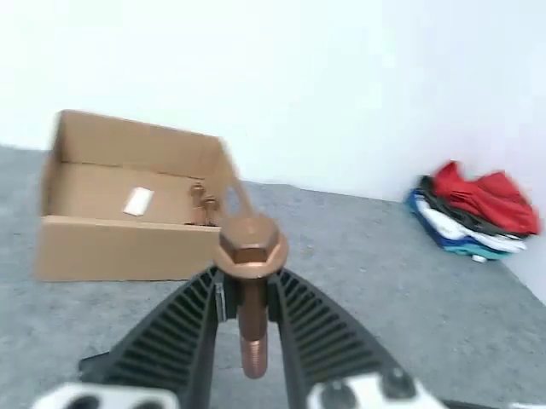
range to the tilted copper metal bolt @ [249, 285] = 11.8 centimeters
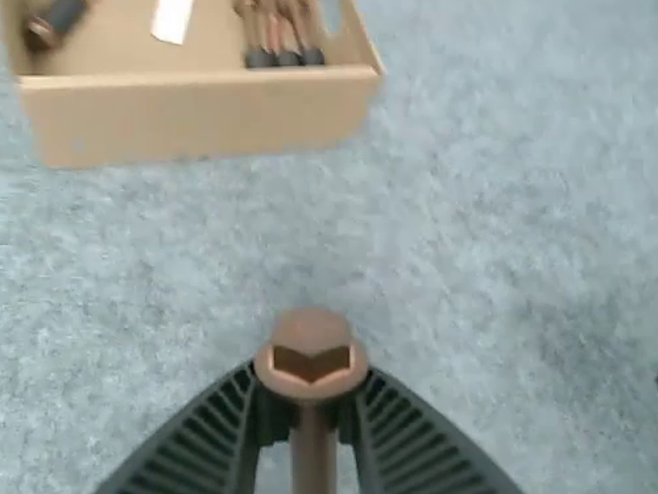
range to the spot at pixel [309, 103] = 34.7 centimeters
